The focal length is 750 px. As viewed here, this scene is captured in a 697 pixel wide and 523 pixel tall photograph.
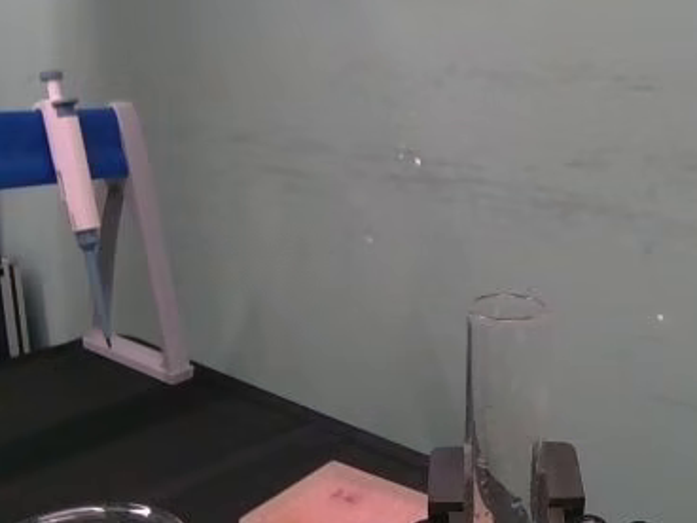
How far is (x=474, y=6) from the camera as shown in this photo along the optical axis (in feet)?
2.681

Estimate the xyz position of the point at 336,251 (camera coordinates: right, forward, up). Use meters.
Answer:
(-0.015, 1.062, 0.016)

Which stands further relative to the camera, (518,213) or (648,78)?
(518,213)

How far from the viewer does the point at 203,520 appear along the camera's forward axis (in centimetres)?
55.2

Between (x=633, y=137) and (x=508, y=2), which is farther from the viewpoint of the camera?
(x=508, y=2)

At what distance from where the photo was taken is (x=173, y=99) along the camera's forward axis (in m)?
1.262

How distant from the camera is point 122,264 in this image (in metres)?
1.440

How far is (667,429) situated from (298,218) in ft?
1.917

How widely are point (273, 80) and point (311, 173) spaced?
0.147 meters

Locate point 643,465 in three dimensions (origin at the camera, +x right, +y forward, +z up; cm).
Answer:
(32.0, 79.1, -22.3)

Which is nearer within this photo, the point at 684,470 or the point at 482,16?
the point at 684,470

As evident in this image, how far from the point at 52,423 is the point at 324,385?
48.5 centimetres

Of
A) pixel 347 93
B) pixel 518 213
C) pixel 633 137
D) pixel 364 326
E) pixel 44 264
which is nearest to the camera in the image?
pixel 633 137

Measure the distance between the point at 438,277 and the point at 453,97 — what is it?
0.742 ft

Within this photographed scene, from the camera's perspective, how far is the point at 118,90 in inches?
54.04

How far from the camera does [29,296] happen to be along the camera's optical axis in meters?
1.814

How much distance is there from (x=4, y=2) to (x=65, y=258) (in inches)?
21.41

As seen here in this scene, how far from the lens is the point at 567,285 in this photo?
809 mm

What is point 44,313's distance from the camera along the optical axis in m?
1.778

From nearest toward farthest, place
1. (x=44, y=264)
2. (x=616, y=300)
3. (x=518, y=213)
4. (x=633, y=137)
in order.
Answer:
1. (x=633, y=137)
2. (x=616, y=300)
3. (x=518, y=213)
4. (x=44, y=264)

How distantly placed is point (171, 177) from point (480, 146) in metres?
0.641

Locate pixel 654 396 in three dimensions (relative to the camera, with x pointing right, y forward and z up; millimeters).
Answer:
(322, 762, -144)

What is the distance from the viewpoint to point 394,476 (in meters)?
0.588
